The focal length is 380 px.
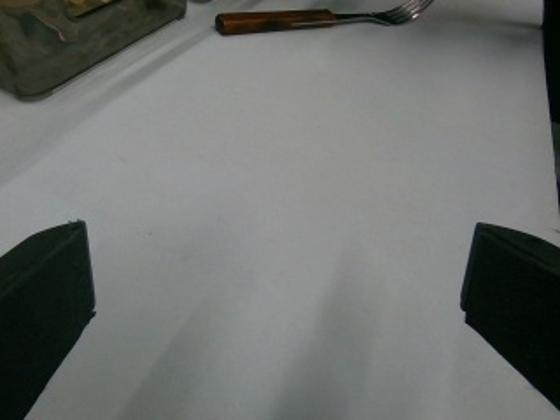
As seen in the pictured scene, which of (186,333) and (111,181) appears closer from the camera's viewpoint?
(186,333)

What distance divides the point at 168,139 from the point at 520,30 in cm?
37.1

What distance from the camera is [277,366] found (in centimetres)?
13.0

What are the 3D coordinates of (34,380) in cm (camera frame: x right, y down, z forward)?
(-4.5, 3.1, 6.5)

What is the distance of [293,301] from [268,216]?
0.043 meters

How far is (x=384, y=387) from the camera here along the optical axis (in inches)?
5.28

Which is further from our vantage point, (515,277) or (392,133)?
(392,133)

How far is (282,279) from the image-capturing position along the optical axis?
0.504 ft

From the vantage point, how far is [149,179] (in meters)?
0.173

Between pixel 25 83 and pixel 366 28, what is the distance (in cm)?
26.4

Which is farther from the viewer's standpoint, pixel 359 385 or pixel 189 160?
pixel 189 160

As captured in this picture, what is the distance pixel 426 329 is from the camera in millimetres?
152

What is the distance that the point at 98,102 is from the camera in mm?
201

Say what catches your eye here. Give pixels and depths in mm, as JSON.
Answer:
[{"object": "table", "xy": [293, 191], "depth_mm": 186}]

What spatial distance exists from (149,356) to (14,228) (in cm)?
7.8

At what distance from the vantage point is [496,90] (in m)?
0.295

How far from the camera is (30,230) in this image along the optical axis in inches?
5.63

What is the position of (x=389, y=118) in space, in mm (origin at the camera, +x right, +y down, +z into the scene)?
(68, -58, 245)
